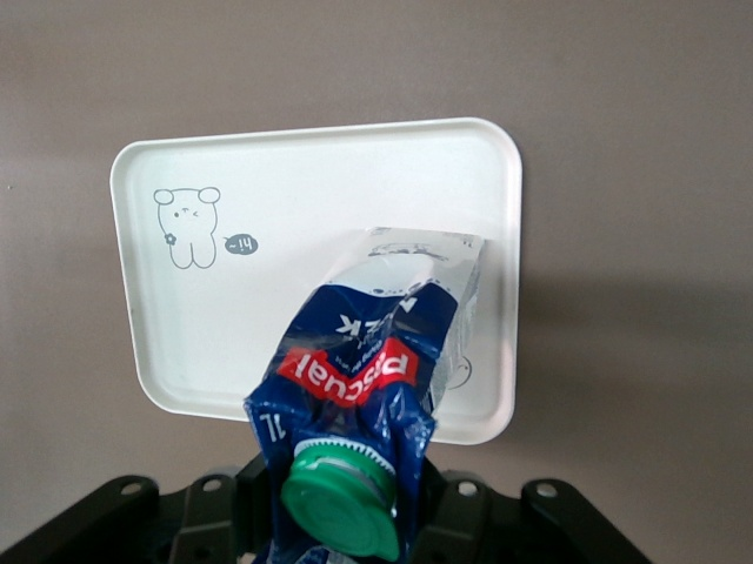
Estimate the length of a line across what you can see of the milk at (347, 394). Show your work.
True size ≈ 5.2 cm
Edges: (265, 374), (432, 416)
Size in pixels = √((432 − 265)² + (416 − 374)²) = 172 px
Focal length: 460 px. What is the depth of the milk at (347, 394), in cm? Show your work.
Depth = focal length × true size ÷ size in pixels = 460 × 5.2 ÷ 172 = 13.9 cm
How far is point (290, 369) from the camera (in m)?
0.141
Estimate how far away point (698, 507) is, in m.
0.297
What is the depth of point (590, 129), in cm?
27.2
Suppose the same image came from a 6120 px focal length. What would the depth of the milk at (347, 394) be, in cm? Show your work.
Depth = focal length × true size ÷ size in pixels = 6120 × 5.2 ÷ 172 = 185.0 cm
